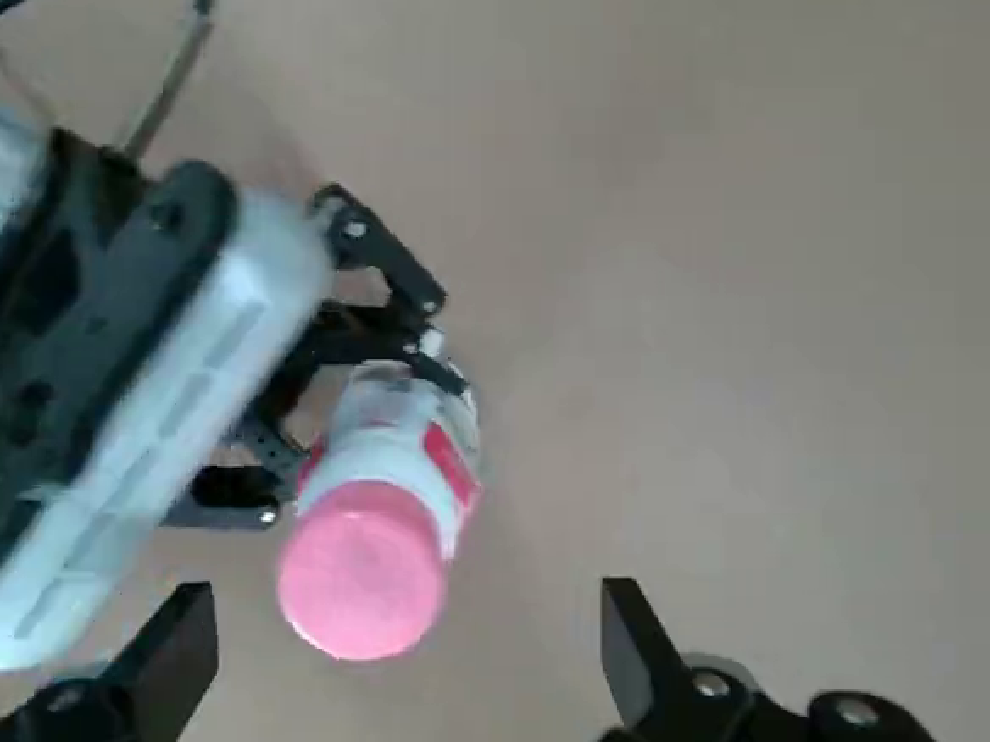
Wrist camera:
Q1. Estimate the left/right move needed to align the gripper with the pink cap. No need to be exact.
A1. Something like 0.01 m left.

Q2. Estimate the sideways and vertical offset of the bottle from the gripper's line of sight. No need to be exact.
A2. Slide 0.01 m left and 0.02 m up.

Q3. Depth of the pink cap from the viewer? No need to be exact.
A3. Roughly 0.15 m.

